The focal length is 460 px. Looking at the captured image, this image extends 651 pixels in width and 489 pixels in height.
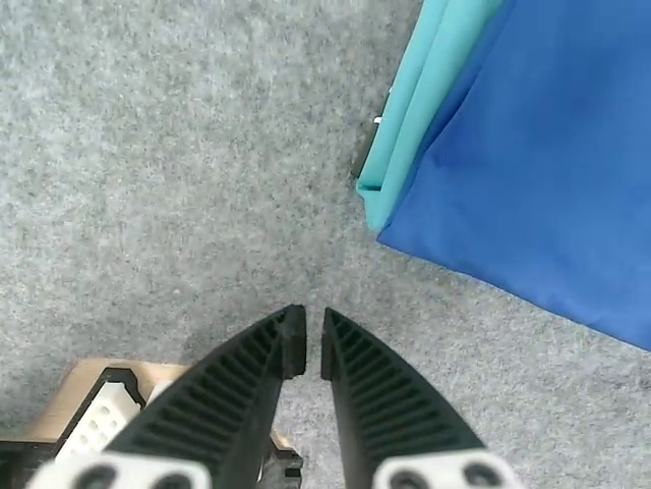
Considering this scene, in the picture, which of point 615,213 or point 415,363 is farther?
point 415,363

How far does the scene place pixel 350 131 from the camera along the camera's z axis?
0.22 meters

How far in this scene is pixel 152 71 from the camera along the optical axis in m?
0.21

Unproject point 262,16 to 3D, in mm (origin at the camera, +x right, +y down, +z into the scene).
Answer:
(-32, -100, 203)

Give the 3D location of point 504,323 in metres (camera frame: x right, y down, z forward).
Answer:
(0.095, 0.044, 0.260)

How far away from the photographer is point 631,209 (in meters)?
0.19

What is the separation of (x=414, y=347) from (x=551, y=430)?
10.9 centimetres

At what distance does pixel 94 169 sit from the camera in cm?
21.7

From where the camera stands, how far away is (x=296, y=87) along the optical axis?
21.2 cm

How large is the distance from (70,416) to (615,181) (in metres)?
0.30

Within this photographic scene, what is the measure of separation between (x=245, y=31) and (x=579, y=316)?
194mm

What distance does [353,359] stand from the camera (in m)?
0.11

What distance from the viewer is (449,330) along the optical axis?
258 mm

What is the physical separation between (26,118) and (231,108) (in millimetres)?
92

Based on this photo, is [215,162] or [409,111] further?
[215,162]

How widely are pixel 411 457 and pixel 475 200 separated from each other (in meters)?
0.14

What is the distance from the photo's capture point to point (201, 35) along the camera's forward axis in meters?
0.20

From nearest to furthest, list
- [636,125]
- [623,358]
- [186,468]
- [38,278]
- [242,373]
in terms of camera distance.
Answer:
[186,468]
[242,373]
[636,125]
[38,278]
[623,358]

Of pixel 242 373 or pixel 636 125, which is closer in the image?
pixel 242 373

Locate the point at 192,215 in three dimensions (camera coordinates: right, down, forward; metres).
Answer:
(-0.071, -0.015, 0.227)

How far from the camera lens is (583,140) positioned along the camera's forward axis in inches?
7.11

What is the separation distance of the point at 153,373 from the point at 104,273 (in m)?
0.06

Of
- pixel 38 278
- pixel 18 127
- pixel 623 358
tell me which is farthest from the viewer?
pixel 623 358
